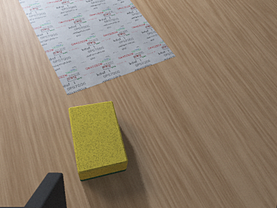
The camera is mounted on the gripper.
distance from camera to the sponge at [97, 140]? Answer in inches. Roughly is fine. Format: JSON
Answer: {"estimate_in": 13}
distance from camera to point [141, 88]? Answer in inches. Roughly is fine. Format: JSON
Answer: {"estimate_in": 17}
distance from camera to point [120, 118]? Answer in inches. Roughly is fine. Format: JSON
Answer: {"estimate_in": 15}
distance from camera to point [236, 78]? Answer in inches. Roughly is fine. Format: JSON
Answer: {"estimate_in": 18}
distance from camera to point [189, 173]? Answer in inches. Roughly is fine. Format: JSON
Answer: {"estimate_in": 14}
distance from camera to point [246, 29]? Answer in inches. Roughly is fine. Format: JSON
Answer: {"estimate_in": 21}
